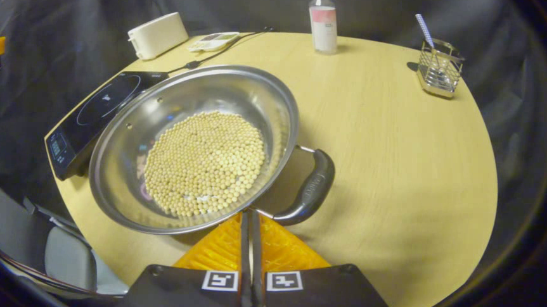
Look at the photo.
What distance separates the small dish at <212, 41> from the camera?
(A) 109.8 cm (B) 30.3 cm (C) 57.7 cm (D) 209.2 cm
(C) 57.7 cm
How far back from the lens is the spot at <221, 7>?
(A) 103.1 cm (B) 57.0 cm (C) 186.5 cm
(B) 57.0 cm
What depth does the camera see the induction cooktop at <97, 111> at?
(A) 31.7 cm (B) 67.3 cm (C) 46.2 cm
(A) 31.7 cm
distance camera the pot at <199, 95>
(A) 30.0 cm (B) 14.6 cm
(A) 30.0 cm
